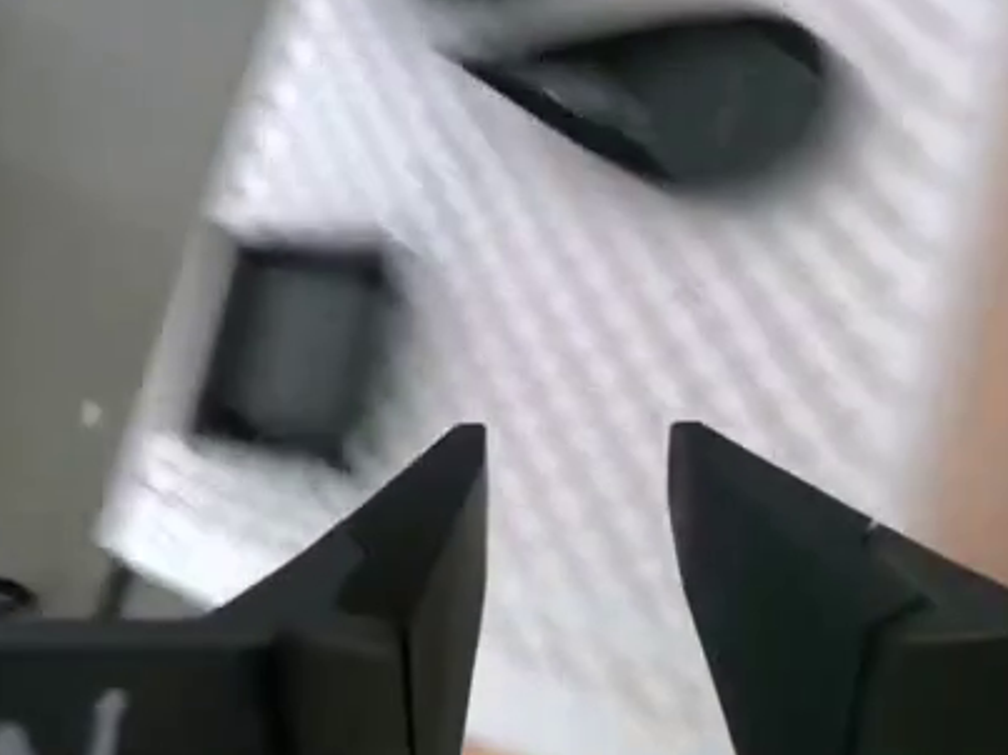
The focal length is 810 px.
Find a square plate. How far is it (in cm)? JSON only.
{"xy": [283, 343], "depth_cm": 21.1}
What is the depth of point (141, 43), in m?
1.879
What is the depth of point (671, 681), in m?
0.163
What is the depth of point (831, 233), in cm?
17.4
